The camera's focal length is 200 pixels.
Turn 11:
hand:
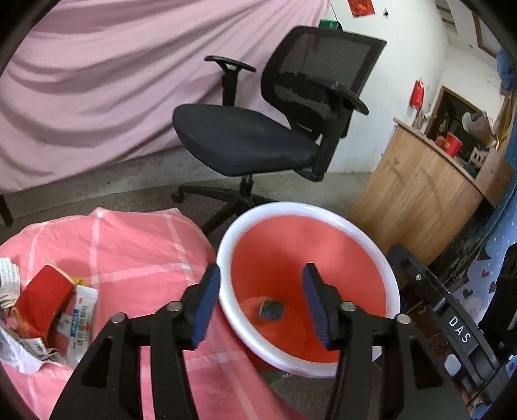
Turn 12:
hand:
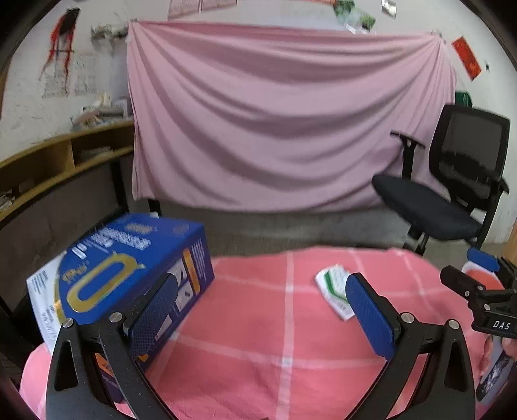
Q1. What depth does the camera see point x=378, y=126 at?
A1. Around 80 cm

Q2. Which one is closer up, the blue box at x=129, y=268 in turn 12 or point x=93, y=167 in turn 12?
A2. The blue box at x=129, y=268 in turn 12

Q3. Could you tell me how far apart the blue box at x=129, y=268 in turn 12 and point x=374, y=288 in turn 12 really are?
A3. Around 27 cm

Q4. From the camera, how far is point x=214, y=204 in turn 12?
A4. Around 98 cm

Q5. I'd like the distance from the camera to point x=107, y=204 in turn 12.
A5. Around 100 cm

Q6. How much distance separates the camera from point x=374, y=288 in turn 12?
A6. Around 22 cm

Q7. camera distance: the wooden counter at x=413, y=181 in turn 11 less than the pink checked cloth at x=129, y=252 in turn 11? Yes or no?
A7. No

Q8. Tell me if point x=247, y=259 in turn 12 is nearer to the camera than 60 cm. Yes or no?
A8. Yes

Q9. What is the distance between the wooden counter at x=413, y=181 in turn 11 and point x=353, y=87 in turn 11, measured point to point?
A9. Around 37 cm

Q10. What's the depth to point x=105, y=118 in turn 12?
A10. Around 64 cm

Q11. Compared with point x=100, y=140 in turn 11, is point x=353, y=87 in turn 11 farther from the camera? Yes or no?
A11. No

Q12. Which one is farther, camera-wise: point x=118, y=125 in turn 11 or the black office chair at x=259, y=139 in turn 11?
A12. Point x=118, y=125 in turn 11

